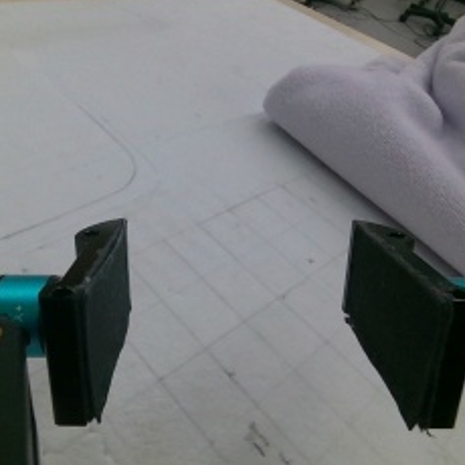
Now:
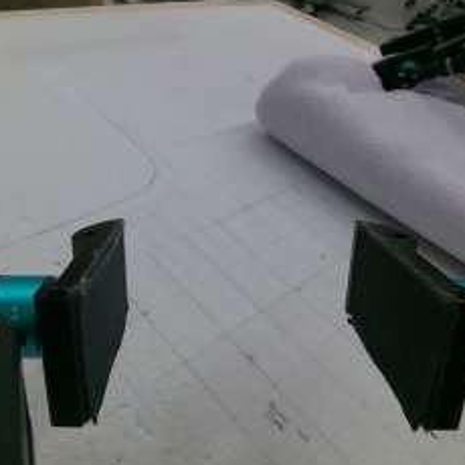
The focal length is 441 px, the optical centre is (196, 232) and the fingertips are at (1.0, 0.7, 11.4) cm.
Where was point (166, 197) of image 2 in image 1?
[146, 197]
